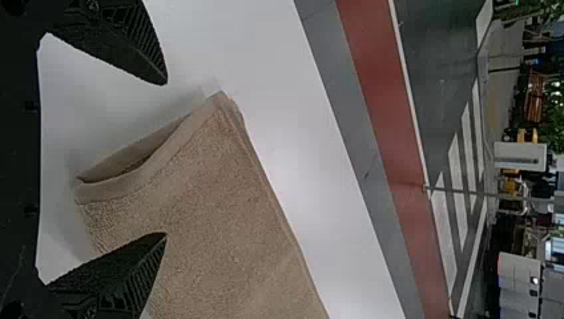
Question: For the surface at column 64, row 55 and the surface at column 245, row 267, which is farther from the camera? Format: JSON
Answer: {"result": "surface at column 245, row 267"}

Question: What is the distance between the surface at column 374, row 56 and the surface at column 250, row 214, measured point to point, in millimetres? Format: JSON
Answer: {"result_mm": 2279}

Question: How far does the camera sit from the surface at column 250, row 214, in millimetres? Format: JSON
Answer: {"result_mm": 326}

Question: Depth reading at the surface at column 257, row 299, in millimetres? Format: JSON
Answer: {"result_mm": 339}

